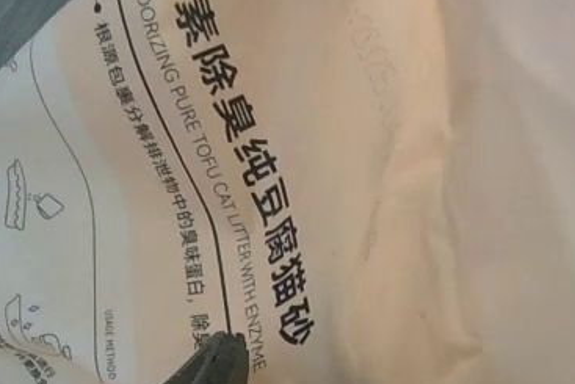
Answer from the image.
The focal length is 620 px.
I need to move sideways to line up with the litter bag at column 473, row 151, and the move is 3 cm to the right.
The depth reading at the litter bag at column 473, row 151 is 9 cm.
